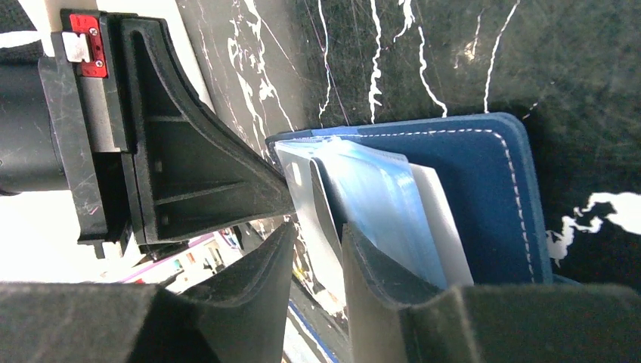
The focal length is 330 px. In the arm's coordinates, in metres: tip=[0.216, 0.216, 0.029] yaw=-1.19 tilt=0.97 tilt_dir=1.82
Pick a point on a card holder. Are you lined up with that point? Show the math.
Card holder: pixel (472, 147)
Going straight down, the gripper lands at: (334, 217)
Error right in the image ≈ 0.046 m
Error up in the image ≈ 0.067 m
Image right, in the arm's axes = (cos(yaw), sin(yaw)) = (cos(-1.19), sin(-1.19)) = (0.372, -0.928)
Image up, in the arm's axes = (-sin(yaw), cos(yaw)) = (0.928, 0.372)
Move = error right × image right + error up × image up = 0.046 × (0.372, -0.928) + 0.067 × (0.928, 0.372) = (0.079, -0.018) m
New position = tip + move = (0.216, 0.216) + (0.079, -0.018) = (0.295, 0.198) m
Length of the move = √(0.079² + (-0.018)²) = 0.081 m
Lined up (within 0.02 m)? 0.081 ≥ 0.02, so no
